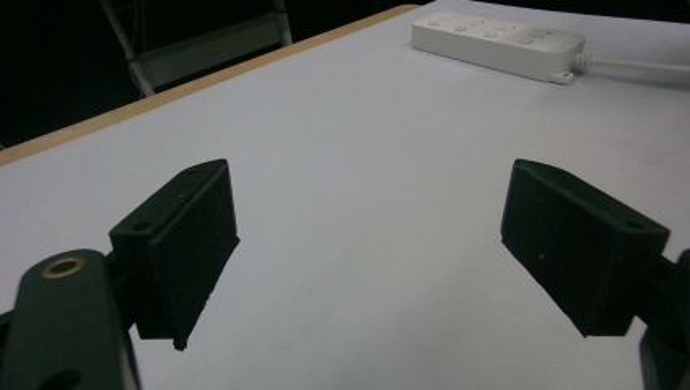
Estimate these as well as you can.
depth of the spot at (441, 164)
28.9 centimeters.
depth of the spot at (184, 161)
33.9 centimeters.
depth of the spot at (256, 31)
162.0 centimeters.
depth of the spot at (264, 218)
26.5 centimeters.
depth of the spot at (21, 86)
143.4 centimeters.
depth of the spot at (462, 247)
22.2 centimeters.
